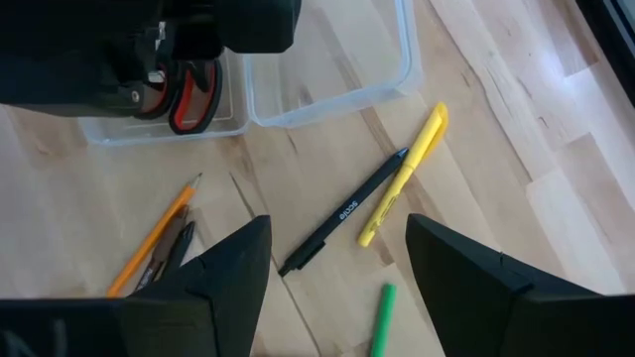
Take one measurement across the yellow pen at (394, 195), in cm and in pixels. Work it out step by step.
True size ≈ 13.7 cm
Opposite edges: (365, 246), (446, 108)
Size in the image = √((446 - 365)² + (246 - 108)²) = 160 px
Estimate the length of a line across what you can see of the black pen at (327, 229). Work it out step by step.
True size ≈ 14.6 cm
Opposite edges: (281, 276), (407, 150)
Size in the image = √((407 - 281)² + (276 - 150)²) = 178 px
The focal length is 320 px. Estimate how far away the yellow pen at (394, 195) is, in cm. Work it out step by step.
Distance from the camera = focal length × true size / size in the image = 320 × 13.7 / 160 = 27.4 cm
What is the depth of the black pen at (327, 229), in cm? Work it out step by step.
Distance from the camera = focal length × true size / size in the image = 320 × 14.6 / 178 = 26.2 cm
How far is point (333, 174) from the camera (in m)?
0.268
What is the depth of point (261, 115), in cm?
26.6
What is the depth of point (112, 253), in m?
0.245
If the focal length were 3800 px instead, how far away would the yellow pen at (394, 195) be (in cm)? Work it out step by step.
Distance from the camera = focal length × true size / size in the image = 3800 × 13.7 / 160 = 325.4 cm
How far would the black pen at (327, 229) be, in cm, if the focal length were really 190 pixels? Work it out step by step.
Distance from the camera = focal length × true size / size in the image = 190 × 14.6 / 178 = 15.6 cm
